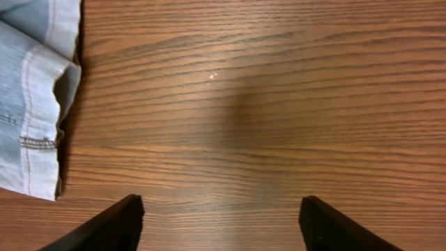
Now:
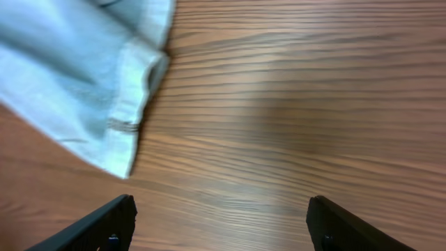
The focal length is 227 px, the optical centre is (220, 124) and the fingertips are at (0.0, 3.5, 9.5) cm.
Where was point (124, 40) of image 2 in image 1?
[24, 51]
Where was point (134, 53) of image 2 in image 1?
[38, 64]
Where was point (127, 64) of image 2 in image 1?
[32, 76]
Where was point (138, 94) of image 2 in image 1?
[50, 108]
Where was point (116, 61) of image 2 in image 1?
[19, 73]
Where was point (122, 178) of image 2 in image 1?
[50, 200]
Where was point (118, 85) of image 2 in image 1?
[25, 99]
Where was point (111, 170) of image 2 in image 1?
[35, 193]
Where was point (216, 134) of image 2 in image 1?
[146, 140]
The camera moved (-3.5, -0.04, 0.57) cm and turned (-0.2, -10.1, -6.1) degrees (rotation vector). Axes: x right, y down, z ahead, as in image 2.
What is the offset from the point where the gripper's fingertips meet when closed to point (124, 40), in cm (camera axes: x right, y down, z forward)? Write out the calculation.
In image 1: (24, 51)
Lens distortion: small
Corrected for the turn = (24, 51) rotated by (0.2, 10.1, 6.1) degrees = (92, 43)
Disparity in x = 92 - 124 = -32 px
Pixels from centre = 92 - 220 = -128 px
Depth = (focal length · move right - pixels from centre · move ahead) / disparity = (227 · (-3.5) - (-128) · 0.57) / (-32) = (-794.5 - (-72.96)) / (-32) = -721.54 / (-32) = 22.5 cm
Right of the camera ≈ -9.7 cm
Down from the camera ≈ -8.4 cm
From the fingertips = (right, down, depth) - fingertips = (-9.7, -8.4, 22.5) - (0.0, 3.5, 9.5) = (-9.7, -11.9, 13.0) cm
Is that point where the fingertips would close? no
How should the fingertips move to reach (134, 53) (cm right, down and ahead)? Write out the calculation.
In image 1: (38, 64)
Lens distortion: small
Corrected for the turn = (38, 64) rotated by (0.2, 10.1, 6.1) degrees = (102, 55)
Disparity in x = 102 - 134 = -32 px
Pixels from centre = 102 - 220 = -118 px
Depth = (focal length · move right - pixels from centre · move ahead) / disparity = (227 · (-3.5) - (-118) · 0.57) / (-32) = (-794.5 - (-67.26)) / (-32) = -727.24 / (-32) = 22.7 cm
Right of the camera ≈ -8.8 cm
Down from the camera ≈ -7.2 cm
From the fingertips = (right, down, depth) - fingertips = (-8.8, -7.2, 22.7) - (0.0, 3.5, 9.5) = (-8.8, -10.7, 13.2) cm
Is that point where the fingertips would close? no
